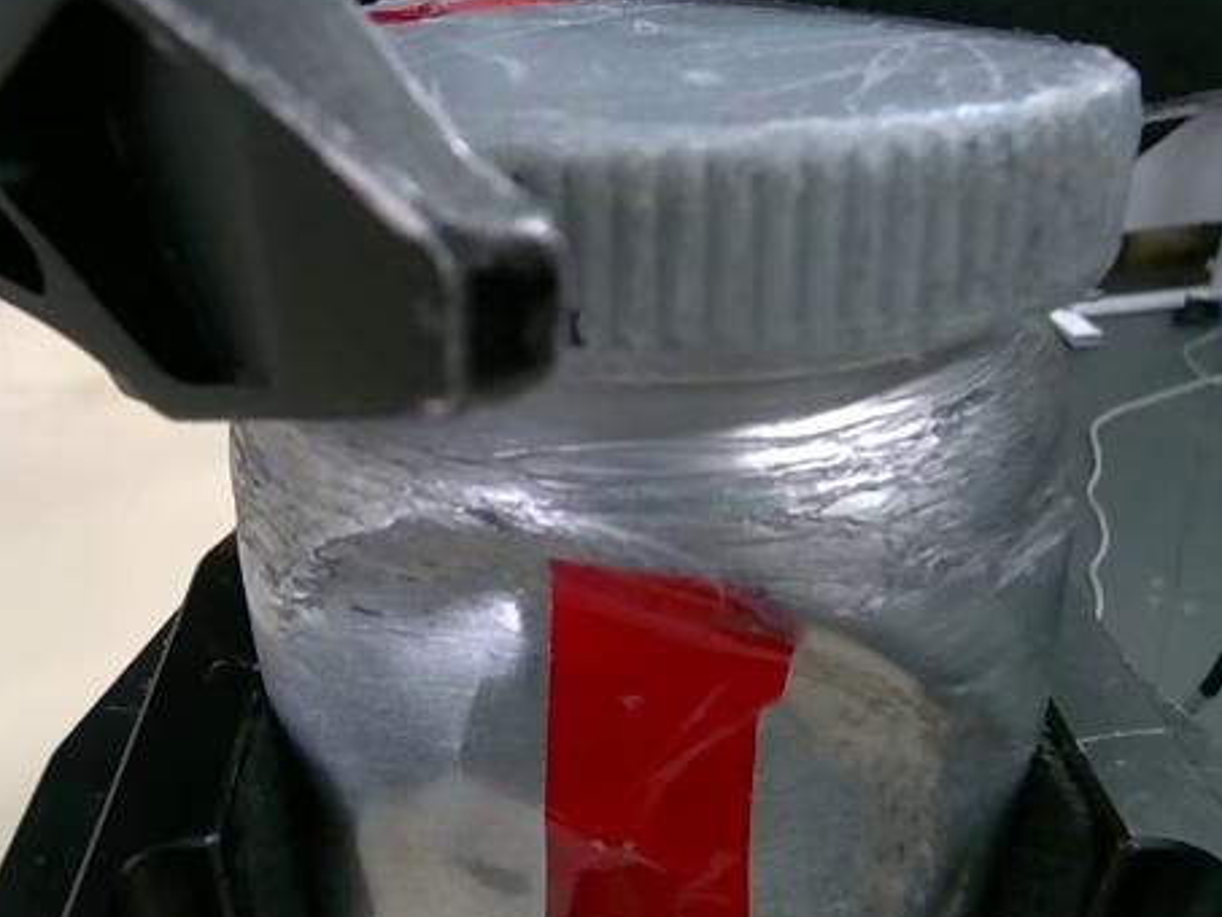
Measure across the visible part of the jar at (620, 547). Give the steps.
Actual size ≈ 4.9 cm
Endpoints: (236, 486), (1059, 617)
Size in the image = √((1059 - 236)² + (617 - 486)²) = 833 px
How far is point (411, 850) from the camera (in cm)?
6.3
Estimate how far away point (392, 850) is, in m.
0.064
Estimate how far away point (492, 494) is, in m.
0.055
